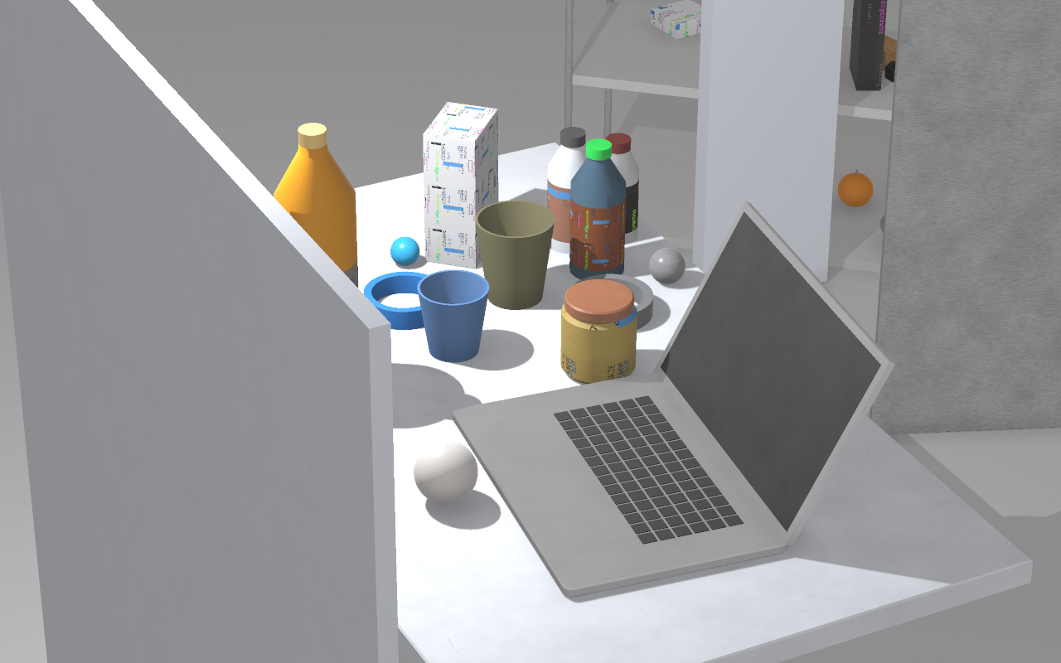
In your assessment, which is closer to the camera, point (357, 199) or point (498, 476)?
point (498, 476)

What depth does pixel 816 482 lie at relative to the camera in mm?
2987

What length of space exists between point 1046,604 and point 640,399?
1.118m

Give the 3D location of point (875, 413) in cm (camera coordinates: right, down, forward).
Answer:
(52.3, 12.4, 448.6)

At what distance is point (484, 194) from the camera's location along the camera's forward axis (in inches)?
137.90

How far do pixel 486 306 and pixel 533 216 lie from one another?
0.173 metres

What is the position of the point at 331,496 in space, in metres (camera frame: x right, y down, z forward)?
(-0.178, 0.148, 2.653)

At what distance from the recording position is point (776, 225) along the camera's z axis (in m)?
4.802

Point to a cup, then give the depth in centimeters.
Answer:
(453, 313), 328.7 centimeters

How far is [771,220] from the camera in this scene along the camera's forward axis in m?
4.792

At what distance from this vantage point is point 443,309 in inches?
129.33

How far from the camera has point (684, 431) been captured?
10.455 feet

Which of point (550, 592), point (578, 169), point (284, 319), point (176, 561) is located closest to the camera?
point (284, 319)

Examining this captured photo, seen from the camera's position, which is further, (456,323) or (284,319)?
(456,323)

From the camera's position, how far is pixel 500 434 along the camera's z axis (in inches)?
125.19

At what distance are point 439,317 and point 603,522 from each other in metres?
0.377

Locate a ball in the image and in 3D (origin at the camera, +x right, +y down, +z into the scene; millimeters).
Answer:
[404,251], at (-149, -95, 3500)

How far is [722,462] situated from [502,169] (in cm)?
73.4

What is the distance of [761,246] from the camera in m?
3.175
